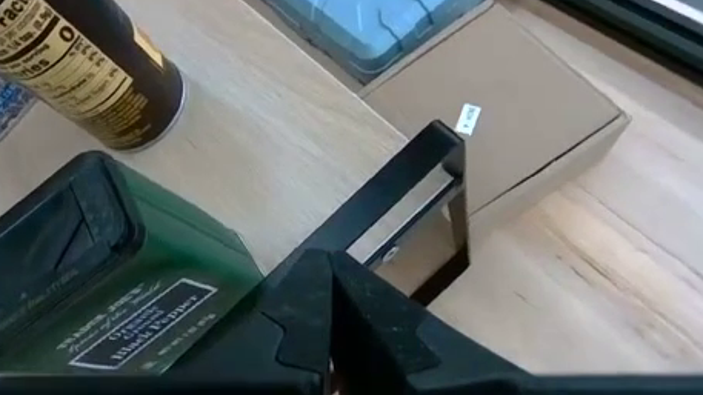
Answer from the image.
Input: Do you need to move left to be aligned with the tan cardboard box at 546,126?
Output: no
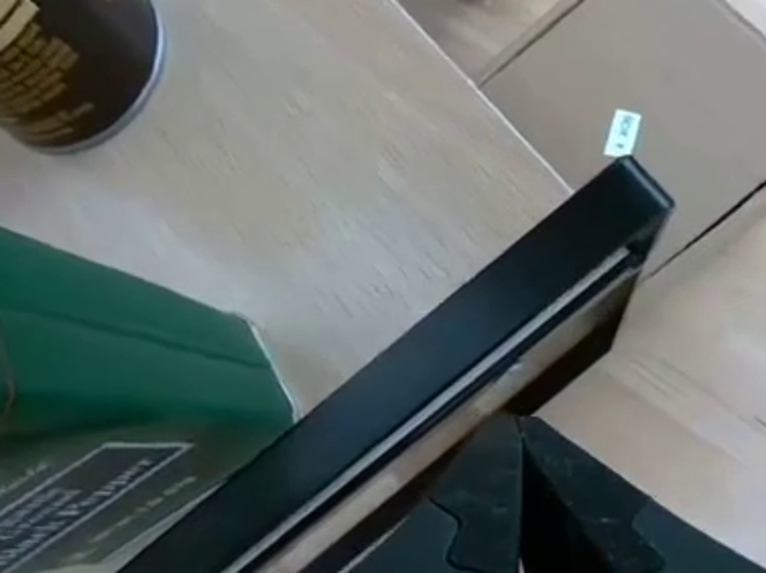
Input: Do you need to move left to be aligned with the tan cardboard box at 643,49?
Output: no
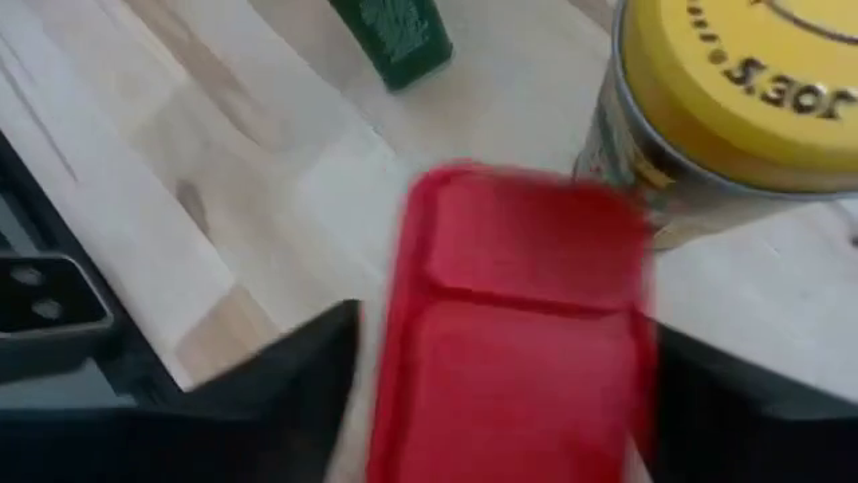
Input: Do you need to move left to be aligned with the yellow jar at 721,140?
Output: no
